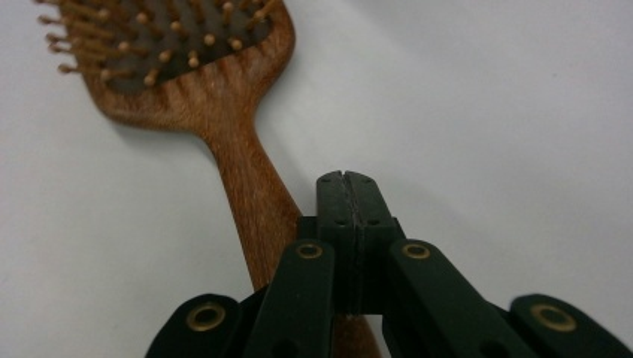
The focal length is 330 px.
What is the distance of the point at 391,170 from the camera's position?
0.128 m

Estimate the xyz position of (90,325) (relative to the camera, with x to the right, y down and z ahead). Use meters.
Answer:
(-0.078, 0.051, 0.111)

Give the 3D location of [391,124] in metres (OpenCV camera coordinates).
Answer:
(0.031, -0.022, 0.133)

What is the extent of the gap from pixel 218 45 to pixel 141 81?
2.9 cm

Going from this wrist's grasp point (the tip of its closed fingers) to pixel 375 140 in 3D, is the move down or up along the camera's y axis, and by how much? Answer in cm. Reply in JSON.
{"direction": "up", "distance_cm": 2.2}

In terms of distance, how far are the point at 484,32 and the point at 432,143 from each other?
0.062 metres

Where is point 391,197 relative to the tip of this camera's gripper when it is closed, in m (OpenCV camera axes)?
(0.020, 0.001, 0.013)

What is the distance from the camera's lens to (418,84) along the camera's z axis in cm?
13.9

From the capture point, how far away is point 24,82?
13.5 cm

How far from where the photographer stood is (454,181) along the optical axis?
0.127 meters

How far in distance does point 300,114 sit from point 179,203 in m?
0.059

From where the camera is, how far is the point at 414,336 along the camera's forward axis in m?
0.062

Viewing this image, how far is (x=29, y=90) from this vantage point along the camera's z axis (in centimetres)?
13.4

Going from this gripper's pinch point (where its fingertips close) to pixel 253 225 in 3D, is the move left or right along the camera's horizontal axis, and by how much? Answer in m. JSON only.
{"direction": "left", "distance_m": 0.027}

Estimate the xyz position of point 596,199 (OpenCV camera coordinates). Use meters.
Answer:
(0.110, 0.008, 0.126)

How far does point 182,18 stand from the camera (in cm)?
11.4

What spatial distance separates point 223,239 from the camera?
0.392 feet

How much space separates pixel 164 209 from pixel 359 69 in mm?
98

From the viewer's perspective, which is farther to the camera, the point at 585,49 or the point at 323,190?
the point at 585,49

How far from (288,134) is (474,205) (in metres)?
0.077

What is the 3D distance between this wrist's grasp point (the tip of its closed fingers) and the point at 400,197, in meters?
0.027

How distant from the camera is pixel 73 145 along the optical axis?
12.8cm

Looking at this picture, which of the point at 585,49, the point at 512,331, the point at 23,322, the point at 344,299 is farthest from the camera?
the point at 585,49

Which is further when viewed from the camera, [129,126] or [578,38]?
[578,38]

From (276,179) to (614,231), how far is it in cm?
12.9

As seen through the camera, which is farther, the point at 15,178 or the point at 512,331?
the point at 15,178

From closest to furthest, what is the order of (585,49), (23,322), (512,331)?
(512,331), (23,322), (585,49)
